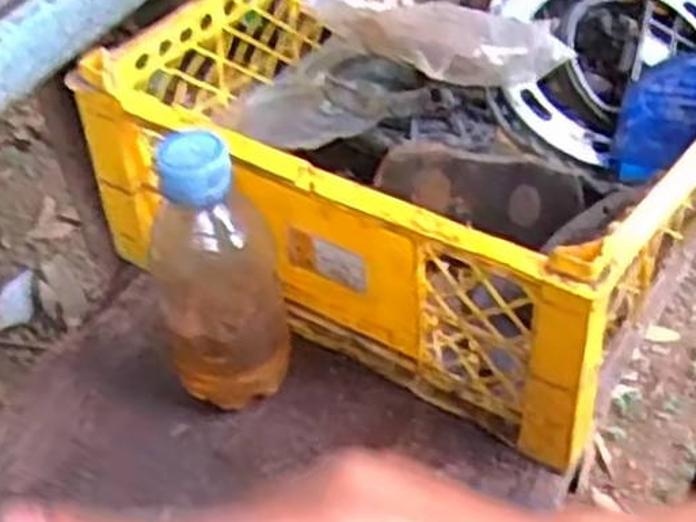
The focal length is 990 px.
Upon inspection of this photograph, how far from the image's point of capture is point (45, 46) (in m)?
0.536

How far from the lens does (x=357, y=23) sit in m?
0.623

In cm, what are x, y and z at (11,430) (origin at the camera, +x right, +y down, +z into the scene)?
(-17.5, 8.9, 54.0)

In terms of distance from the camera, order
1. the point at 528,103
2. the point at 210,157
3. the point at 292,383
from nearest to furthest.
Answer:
the point at 210,157 → the point at 292,383 → the point at 528,103

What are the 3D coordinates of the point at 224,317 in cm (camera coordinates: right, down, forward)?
(-6.0, 2.8, 49.6)

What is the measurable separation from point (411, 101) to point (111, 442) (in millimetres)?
256

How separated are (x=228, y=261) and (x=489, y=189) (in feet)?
0.556

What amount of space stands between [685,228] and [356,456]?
0.356 m

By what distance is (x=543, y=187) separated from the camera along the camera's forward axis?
56.2 cm

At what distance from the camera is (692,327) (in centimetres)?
106.5

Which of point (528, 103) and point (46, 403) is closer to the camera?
point (46, 403)

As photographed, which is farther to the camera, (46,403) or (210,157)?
(46,403)

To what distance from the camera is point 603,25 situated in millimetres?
699

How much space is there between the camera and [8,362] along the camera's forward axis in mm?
1111

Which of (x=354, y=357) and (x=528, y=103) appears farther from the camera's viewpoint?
(x=528, y=103)

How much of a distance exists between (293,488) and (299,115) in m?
0.355

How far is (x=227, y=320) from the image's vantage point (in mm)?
497

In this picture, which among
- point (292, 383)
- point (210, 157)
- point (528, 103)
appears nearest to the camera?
point (210, 157)

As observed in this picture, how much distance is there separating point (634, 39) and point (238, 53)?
0.929ft

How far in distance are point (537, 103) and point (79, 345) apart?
12.34 inches

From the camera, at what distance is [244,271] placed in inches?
19.20

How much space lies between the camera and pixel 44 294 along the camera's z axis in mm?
1152

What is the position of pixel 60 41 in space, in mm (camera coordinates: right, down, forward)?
(-152, -117, 543)
